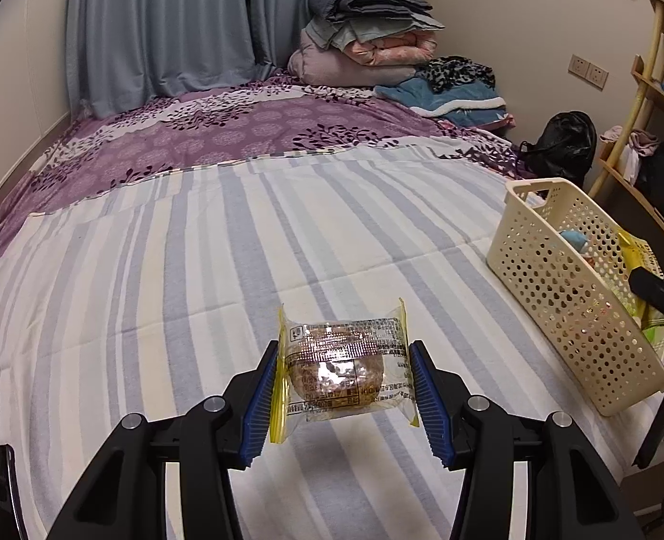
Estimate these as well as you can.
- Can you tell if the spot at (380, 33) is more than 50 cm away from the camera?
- Yep
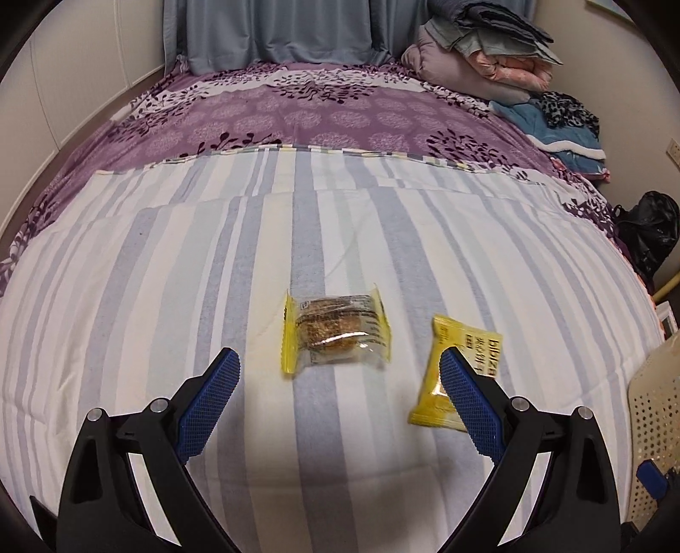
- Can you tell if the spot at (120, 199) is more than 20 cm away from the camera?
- Yep
